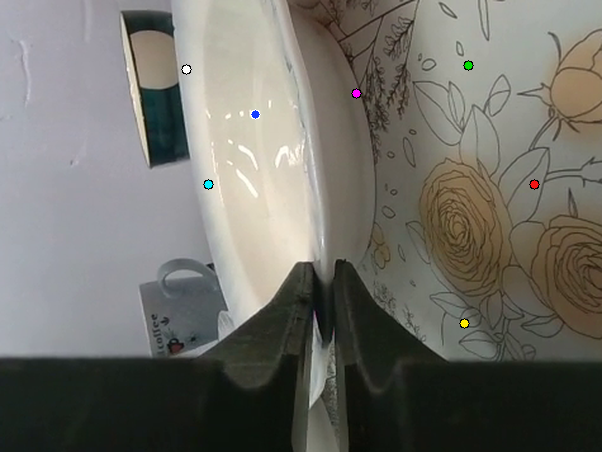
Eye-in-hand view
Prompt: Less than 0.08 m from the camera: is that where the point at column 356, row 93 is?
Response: nope

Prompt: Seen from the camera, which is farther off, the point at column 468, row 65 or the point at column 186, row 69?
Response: the point at column 186, row 69

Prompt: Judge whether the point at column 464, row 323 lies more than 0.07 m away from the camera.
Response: yep

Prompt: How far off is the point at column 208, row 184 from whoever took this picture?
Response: 0.293 m

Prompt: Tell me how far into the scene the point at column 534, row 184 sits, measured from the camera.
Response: 0.109 m

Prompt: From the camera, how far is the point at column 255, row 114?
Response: 0.254 m

